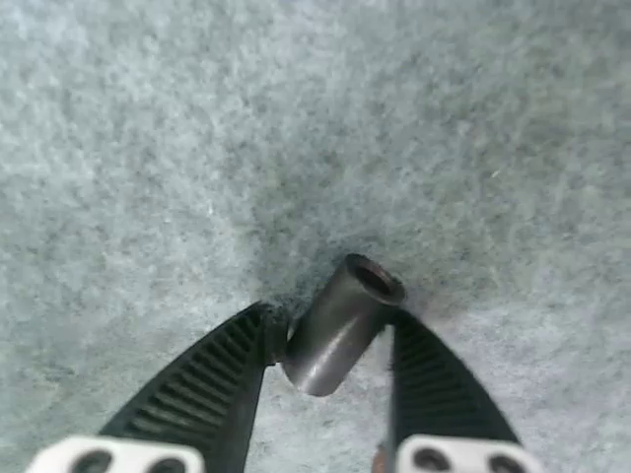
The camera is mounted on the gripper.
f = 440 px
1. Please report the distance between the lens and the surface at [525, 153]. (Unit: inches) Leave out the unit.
3.9
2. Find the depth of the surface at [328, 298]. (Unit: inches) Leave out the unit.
4.1
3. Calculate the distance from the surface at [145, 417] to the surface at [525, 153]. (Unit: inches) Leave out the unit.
3.7
